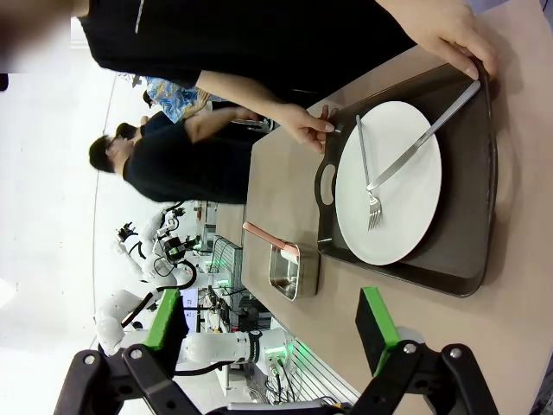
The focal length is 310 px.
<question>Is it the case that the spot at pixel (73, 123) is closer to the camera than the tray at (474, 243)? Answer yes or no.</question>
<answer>no</answer>
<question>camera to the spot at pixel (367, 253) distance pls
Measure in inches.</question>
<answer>approximately 19.4 in</answer>
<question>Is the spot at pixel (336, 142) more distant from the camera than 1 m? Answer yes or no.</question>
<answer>no</answer>
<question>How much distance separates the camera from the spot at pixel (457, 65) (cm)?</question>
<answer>approximately 30.7 cm</answer>
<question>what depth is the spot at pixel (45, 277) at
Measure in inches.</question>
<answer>approximately 151.0 in</answer>
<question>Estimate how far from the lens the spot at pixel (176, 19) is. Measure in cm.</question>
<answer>approximately 50.3 cm</answer>
